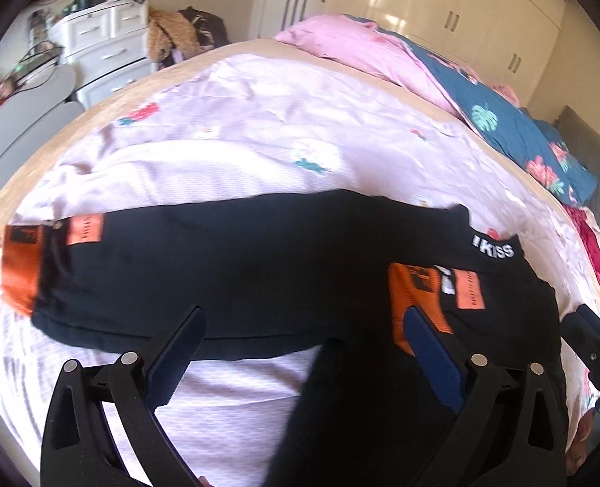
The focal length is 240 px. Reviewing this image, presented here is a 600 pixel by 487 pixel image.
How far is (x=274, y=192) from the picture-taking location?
0.237m

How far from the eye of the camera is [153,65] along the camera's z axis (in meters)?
0.907

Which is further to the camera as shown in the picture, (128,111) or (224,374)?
(128,111)

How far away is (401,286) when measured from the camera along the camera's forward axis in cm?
18.7

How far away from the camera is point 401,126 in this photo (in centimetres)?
40.4

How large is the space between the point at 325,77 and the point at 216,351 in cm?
50.9

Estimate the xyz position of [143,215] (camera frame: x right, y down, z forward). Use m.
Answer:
(-0.142, -0.025, 0.186)

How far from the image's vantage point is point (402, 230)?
0.233 metres

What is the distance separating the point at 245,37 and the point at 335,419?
356.3 centimetres

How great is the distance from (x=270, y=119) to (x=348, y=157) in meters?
0.132

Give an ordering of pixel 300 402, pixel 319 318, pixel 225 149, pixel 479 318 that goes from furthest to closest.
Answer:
pixel 225 149 > pixel 479 318 > pixel 319 318 > pixel 300 402

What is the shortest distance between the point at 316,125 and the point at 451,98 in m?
0.767

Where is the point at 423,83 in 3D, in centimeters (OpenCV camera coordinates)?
(49.2, -63.8, 71.9)

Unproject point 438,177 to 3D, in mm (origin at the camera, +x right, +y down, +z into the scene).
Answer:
(225, -108, 337)

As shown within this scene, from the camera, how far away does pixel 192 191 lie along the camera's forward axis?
218 mm

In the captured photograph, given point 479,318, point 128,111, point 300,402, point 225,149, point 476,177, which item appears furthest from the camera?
point 476,177

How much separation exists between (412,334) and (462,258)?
19.6 cm

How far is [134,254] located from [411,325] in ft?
0.657

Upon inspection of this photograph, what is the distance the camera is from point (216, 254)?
0.179 meters

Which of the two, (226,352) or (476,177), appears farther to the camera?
(476,177)

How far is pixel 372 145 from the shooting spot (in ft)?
1.093

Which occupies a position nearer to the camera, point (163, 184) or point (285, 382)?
point (285, 382)

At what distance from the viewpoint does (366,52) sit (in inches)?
28.78
